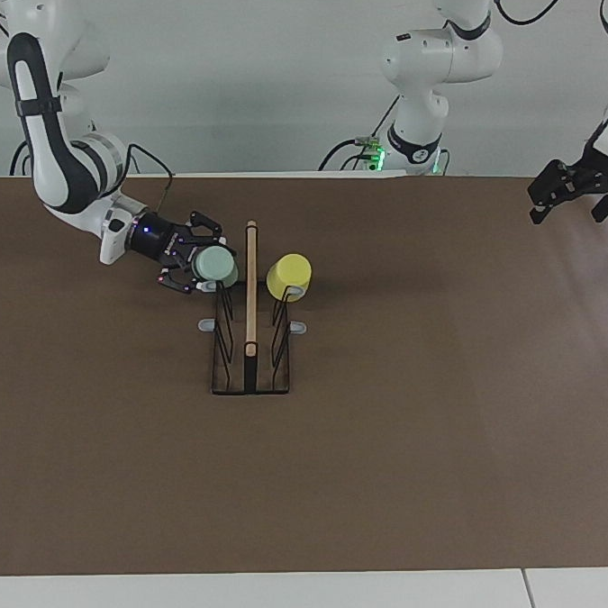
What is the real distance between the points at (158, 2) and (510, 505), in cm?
147.2
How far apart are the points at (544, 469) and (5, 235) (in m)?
1.077
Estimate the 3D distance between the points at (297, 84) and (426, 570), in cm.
144.3
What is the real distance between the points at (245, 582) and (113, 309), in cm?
51.8
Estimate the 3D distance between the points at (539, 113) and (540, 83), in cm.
13.1
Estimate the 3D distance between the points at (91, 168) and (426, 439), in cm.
68.4
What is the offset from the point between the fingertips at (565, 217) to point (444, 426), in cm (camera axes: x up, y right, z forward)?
-32.9, -11.7, 14.6
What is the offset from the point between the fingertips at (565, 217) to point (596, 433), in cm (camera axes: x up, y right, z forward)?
-34.1, 13.4, 14.2
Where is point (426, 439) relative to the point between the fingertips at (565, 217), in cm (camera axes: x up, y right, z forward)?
-34.6, -15.1, 13.1
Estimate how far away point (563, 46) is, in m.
1.700
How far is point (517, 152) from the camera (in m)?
2.035
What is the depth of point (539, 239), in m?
1.155
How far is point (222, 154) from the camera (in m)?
2.002
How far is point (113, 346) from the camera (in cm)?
99.4
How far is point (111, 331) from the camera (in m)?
1.012
